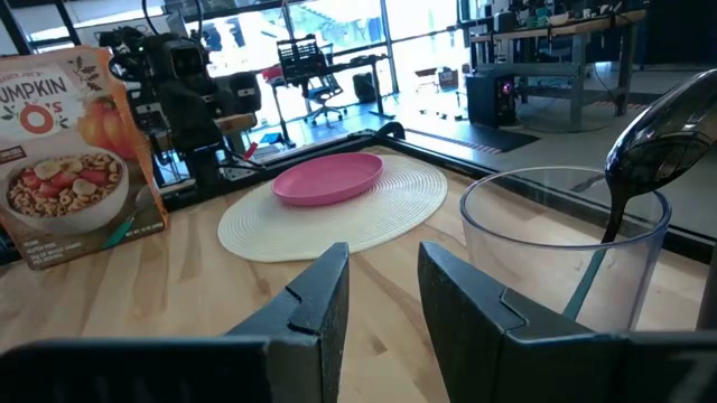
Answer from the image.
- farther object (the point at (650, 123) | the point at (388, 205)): point at (388, 205)
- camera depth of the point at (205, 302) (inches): 14
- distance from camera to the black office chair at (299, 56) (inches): 146
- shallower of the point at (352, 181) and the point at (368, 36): point at (352, 181)
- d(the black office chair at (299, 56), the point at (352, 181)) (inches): 137
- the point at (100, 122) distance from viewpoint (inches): 20
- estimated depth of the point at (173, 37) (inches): 20
